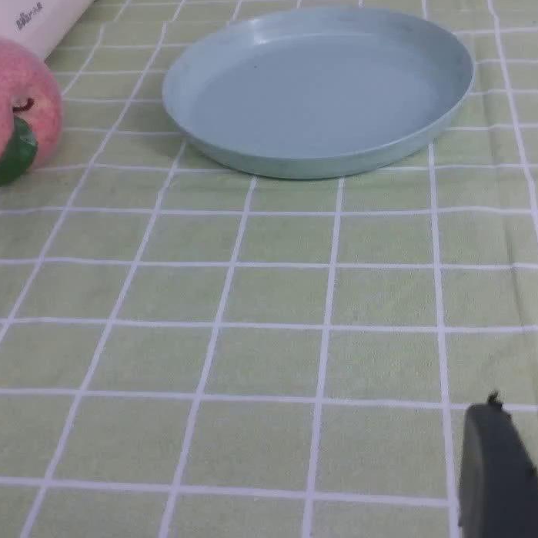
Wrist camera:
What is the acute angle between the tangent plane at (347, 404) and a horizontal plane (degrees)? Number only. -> 0
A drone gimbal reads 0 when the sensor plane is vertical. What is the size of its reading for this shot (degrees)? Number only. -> 42
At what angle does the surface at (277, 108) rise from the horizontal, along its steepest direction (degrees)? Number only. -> 1
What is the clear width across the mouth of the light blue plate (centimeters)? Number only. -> 18
